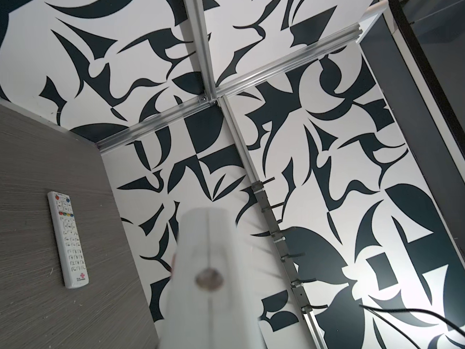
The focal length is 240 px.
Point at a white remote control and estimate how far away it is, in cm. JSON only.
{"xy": [76, 279], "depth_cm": 45.2}
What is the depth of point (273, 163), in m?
0.805
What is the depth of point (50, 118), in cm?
61.5
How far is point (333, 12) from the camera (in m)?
0.688
